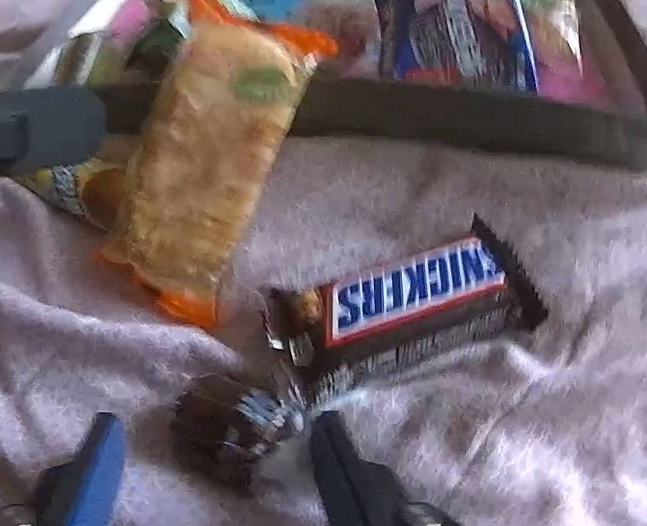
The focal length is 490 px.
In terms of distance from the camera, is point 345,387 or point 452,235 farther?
point 452,235

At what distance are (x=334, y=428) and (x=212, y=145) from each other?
87mm

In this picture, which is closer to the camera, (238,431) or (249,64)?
(238,431)

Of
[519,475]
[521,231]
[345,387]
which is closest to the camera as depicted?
[519,475]

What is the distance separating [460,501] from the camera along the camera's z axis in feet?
0.352

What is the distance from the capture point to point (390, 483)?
87 mm

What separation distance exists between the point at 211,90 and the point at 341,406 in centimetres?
9.7

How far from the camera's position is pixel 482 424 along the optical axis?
0.118 metres

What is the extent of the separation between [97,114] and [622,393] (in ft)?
0.512

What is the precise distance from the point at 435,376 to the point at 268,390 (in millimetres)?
46

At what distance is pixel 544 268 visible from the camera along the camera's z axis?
143mm

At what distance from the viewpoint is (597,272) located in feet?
0.452

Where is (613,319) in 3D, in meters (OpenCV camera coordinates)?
(0.091, 0.015, 0.129)

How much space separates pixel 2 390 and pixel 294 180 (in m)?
0.126

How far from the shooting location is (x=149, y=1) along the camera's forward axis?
188 millimetres

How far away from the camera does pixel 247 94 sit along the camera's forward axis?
13.5 cm

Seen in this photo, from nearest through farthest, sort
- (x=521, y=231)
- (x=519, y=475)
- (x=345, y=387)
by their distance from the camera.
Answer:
(x=519, y=475) → (x=345, y=387) → (x=521, y=231)

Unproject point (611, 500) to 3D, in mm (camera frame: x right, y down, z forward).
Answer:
(81, 59, 101)

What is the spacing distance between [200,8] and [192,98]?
3.1 cm

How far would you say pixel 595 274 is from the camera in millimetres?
138

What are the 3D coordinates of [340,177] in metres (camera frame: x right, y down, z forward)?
(0.006, -0.030, 0.167)

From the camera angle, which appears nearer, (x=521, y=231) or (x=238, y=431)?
(x=238, y=431)

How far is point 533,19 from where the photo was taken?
17.4cm
